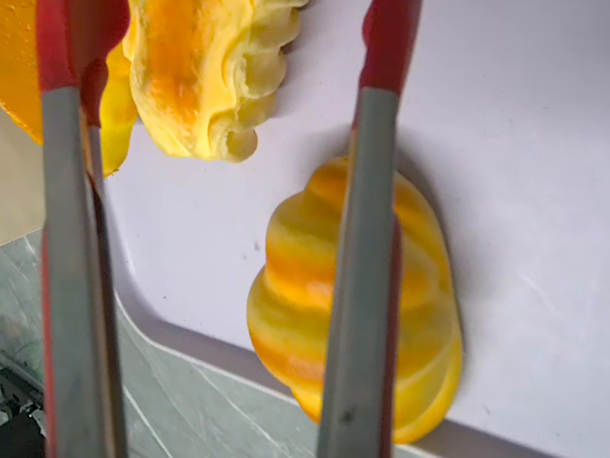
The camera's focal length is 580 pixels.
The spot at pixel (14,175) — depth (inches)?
12.6 in
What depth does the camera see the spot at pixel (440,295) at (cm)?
18.2 cm
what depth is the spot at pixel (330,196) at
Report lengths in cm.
18.3 cm
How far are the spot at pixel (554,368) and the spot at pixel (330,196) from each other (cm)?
7.8 cm
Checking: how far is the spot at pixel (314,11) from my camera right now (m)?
0.188 m
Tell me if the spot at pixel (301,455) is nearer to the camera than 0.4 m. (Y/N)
Y
